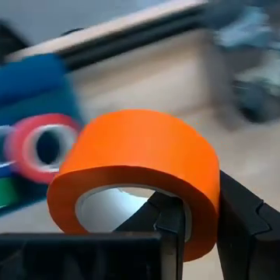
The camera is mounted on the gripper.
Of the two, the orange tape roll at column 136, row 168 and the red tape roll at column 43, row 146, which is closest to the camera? orange tape roll
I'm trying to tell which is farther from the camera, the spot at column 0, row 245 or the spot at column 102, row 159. spot at column 102, row 159
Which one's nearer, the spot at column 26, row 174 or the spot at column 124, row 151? spot at column 124, row 151
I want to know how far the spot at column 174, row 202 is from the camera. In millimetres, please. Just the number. 74
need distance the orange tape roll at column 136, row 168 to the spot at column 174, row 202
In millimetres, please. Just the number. 16
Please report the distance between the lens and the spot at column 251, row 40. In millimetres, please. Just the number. 277
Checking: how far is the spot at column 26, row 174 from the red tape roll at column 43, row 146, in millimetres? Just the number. 47
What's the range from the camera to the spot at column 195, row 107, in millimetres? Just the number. 292
